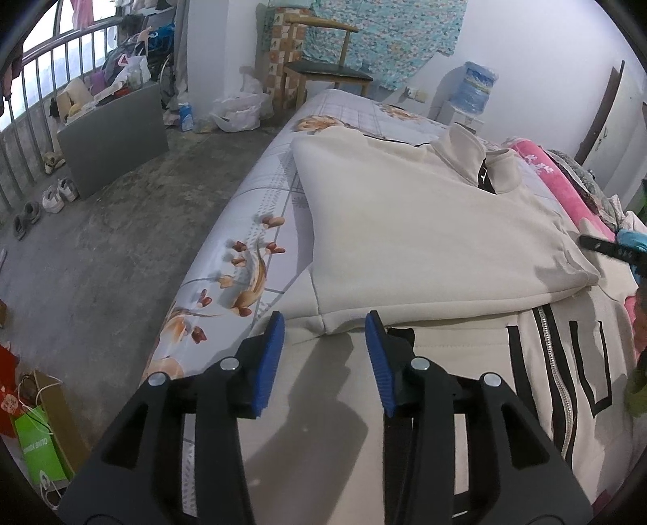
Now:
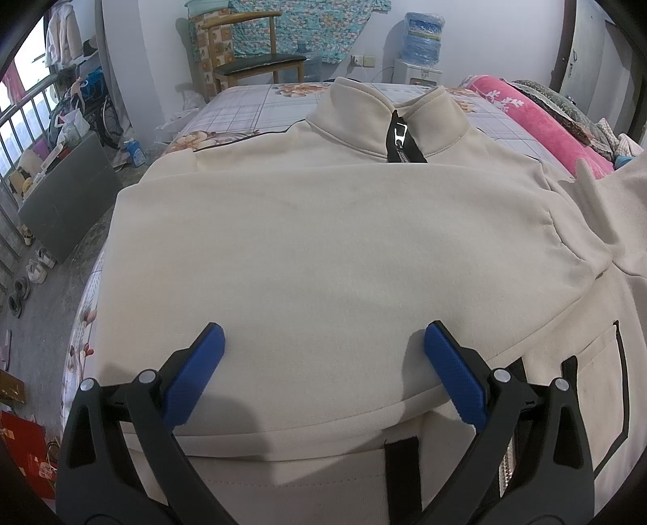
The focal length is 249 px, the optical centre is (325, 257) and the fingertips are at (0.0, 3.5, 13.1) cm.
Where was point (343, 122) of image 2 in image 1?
[457, 156]
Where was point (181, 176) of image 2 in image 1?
[365, 147]
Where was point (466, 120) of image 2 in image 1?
[521, 177]
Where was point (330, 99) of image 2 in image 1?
[449, 137]
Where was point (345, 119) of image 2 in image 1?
[459, 154]
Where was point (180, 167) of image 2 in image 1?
[359, 140]
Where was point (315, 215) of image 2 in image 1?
[459, 205]
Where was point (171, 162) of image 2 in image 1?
[348, 134]
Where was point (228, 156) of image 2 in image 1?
[384, 149]
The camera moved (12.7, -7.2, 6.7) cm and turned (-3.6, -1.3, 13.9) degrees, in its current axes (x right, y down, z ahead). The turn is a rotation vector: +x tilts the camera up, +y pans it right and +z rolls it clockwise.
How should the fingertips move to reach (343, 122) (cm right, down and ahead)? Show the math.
Match in image 1: (457, 156)
Lens distortion: too large to triangulate
Depth by eye: about 20.1 cm
Right of the camera: about 1.6 cm
Down from the camera: about -12.2 cm
Offset = (right, down, depth) - fingertips = (1.6, -12.2, 20.1) - (0.0, 3.5, 13.1) = (1.6, -15.7, 7.0) cm
Between the fingers? no
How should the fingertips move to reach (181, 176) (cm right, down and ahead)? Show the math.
Match in image 1: (365, 147)
Lens distortion: too large to triangulate
Depth by eye: about 16.1 cm
Right of the camera: about -11.1 cm
Down from the camera: about -6.3 cm
Offset = (right, down, depth) - fingertips = (-11.1, -6.3, 16.1) - (0.0, 3.5, 13.1) = (-11.1, -9.8, 3.0) cm
Between the fingers? no
